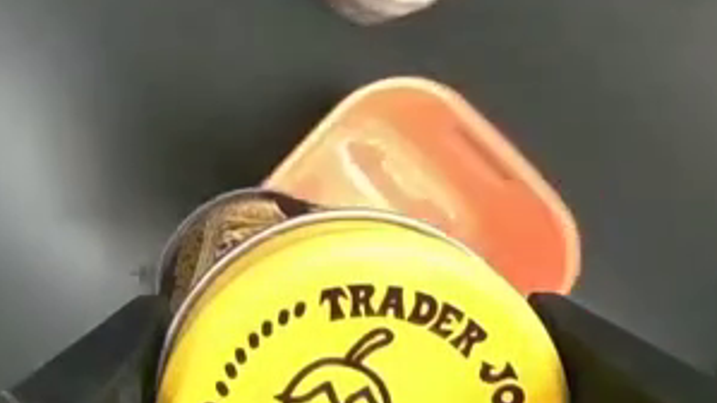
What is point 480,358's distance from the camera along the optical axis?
0.284 feet

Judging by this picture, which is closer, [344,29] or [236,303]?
[236,303]

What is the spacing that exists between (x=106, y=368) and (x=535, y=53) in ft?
0.912

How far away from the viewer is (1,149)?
283 mm

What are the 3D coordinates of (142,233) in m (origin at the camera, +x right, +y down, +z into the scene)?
(-0.084, 0.013, 0.298)

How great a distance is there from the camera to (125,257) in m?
0.298

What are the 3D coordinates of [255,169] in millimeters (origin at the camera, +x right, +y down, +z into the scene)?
(-41, -13, 306)

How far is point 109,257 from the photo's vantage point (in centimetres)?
29.6

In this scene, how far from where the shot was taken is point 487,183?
0.917ft

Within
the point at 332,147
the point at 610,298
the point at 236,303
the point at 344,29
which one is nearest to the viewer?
the point at 236,303

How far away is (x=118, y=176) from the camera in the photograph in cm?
29.4

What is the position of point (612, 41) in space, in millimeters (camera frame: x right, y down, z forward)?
(105, -66, 335)

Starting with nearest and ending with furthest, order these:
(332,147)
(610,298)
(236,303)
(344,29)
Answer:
(236,303) → (332,147) → (344,29) → (610,298)

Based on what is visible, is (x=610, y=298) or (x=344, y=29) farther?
(x=610, y=298)

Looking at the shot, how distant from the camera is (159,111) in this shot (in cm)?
29.5

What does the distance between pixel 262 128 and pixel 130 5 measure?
0.068 meters

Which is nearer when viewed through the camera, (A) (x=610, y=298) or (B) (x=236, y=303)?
(B) (x=236, y=303)

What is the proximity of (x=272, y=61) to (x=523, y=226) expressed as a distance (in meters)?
0.113

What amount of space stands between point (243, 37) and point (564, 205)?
0.151 meters

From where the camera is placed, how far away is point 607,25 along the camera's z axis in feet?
1.094

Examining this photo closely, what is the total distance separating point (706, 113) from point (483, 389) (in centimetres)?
30.0

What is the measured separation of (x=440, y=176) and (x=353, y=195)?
34 millimetres

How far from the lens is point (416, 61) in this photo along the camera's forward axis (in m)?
0.316
